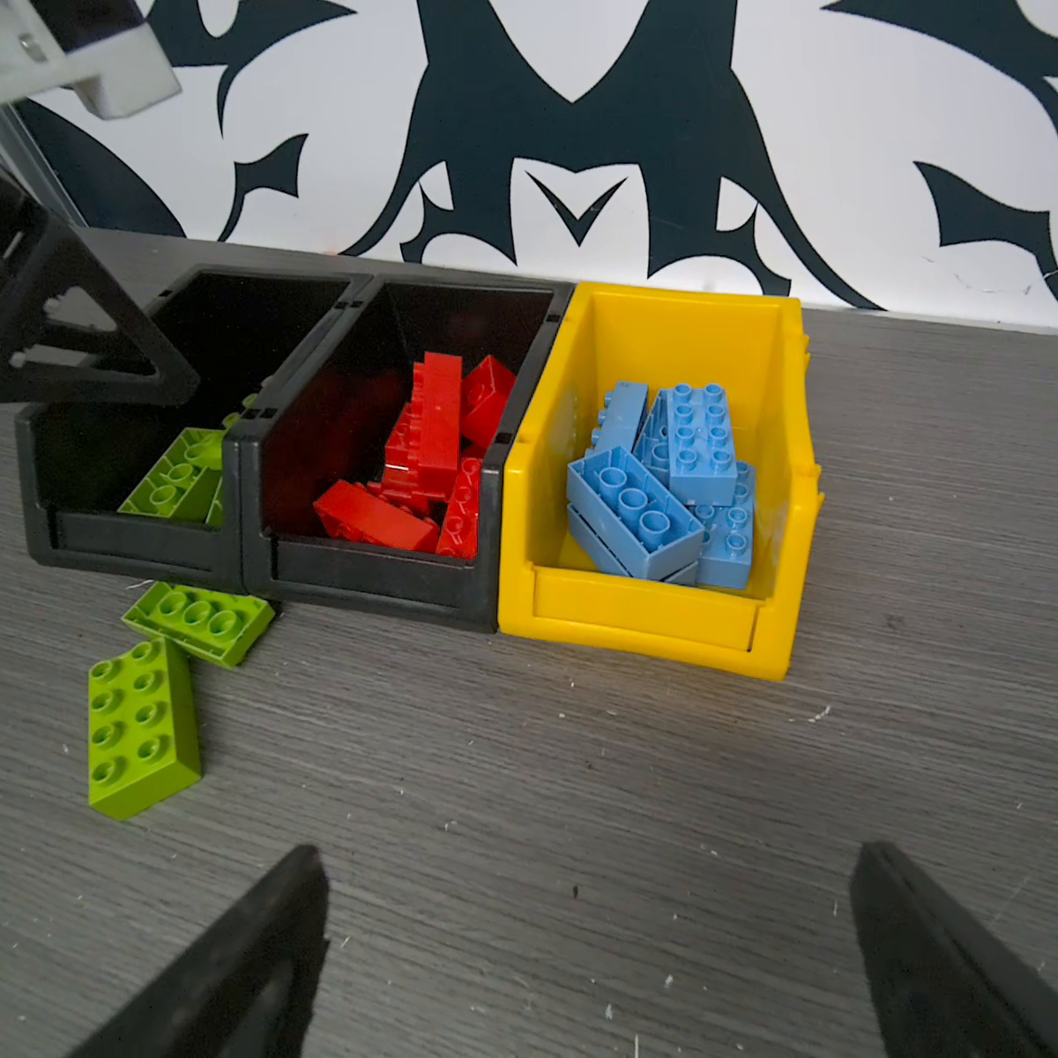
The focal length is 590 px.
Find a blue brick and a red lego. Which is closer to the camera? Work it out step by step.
Blue brick: pixel (629, 509), depth ~ 26.1 cm
Red lego: pixel (488, 383), depth ~ 31.6 cm
Depths: 26.1 < 31.6
Closer: blue brick
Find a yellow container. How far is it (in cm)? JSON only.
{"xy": [635, 336], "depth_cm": 32.7}
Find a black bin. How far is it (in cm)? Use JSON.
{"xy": [311, 438], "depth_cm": 28.6}
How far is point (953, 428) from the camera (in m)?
0.36
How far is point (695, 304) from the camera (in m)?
0.31
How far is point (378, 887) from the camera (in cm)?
21.9
